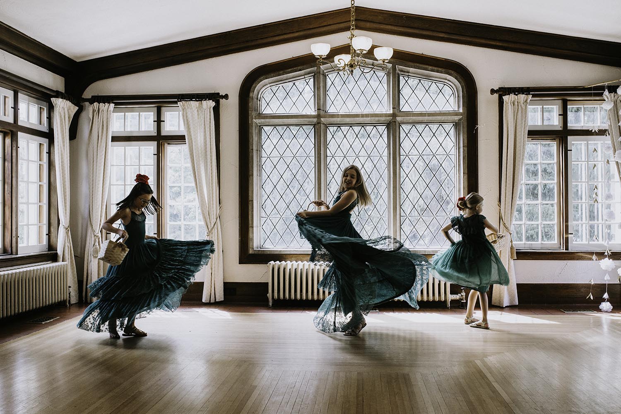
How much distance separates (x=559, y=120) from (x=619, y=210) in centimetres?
150

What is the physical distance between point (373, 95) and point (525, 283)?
3.37m

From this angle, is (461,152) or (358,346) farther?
(461,152)

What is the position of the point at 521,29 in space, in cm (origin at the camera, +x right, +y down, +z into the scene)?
(284, -240, 617)

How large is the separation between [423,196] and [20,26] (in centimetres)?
553

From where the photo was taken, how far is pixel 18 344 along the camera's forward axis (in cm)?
429

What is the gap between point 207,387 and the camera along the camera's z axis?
10.5 feet

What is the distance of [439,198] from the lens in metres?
6.49

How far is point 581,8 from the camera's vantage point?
537cm

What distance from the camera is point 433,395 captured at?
9.95ft

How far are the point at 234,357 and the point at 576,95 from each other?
568 centimetres

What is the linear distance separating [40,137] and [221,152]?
8.11 feet

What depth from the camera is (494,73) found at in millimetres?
6348

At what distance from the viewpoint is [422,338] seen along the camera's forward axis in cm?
452

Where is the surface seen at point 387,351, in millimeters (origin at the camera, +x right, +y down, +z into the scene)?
(687, 1283, 4062)

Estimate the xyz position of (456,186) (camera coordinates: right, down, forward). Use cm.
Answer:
(205, -29, 642)

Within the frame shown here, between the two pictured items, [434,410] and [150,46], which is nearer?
[434,410]

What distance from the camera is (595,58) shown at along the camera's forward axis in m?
6.24

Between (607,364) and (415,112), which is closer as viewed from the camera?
(607,364)

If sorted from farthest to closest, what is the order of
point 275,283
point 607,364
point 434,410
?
1. point 275,283
2. point 607,364
3. point 434,410

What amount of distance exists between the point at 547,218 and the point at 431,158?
5.99 feet

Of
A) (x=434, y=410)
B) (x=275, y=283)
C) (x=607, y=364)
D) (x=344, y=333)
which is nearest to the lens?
(x=434, y=410)

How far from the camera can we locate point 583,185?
639 cm
